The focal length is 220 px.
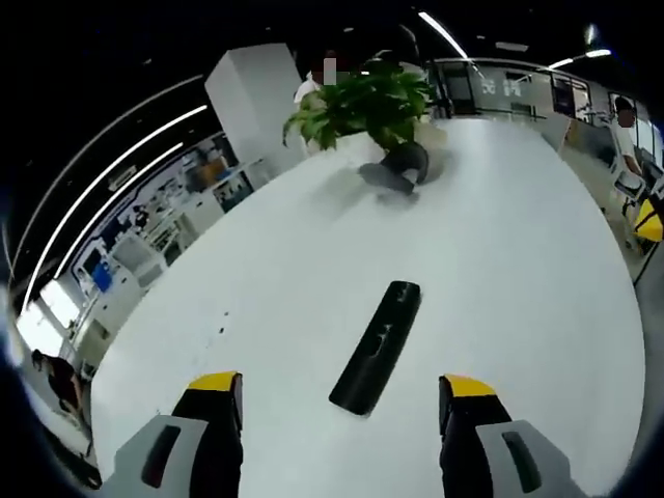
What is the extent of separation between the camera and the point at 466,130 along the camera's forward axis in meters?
0.714

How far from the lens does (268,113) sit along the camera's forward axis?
7.159 feet

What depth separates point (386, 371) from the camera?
183mm

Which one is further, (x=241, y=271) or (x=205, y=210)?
(x=205, y=210)

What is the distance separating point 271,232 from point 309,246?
0.502 feet

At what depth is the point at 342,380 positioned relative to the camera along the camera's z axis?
183 mm

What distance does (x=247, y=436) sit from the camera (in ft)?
0.545

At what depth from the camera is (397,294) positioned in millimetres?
234

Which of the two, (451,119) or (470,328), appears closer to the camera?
(470,328)

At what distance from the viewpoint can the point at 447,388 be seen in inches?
3.24

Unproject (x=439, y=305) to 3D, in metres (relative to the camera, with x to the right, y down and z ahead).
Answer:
(0.103, 0.041, 0.218)

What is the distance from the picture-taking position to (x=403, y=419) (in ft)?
0.484

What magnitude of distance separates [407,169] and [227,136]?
11.521 feet

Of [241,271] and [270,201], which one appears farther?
[270,201]

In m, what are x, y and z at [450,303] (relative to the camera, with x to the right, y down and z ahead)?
(0.115, 0.039, 0.214)

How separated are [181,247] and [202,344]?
1.758 m

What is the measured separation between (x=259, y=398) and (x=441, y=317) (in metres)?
0.215

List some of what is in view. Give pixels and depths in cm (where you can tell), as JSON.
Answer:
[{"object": "dark curved headset", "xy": [394, 168]}, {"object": "long black remote control", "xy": [377, 346], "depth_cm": 19.9}, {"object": "white table", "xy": [519, 259], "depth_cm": 21.4}, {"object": "potted green plant", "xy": [363, 104], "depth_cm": 36.2}]
